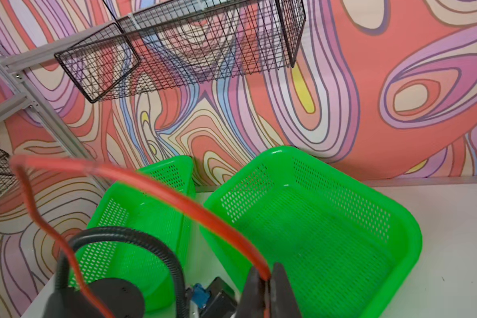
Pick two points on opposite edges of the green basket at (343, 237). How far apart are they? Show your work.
Physical size ≈ 37.3 cm
Edges: (264, 152), (383, 310)
Size in the image = √((383 − 264)² + (310 − 152)²) = 198 px
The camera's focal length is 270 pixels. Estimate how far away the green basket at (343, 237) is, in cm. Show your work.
Distance = focal length × physical size / size in the image = 270 × 37.3 / 198 = 50.9 cm
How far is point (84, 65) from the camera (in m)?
0.675
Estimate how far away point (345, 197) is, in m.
0.525
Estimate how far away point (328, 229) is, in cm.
54.7
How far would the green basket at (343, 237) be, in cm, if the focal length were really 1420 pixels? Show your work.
Distance = focal length × physical size / size in the image = 1420 × 37.3 / 198 = 267.5 cm
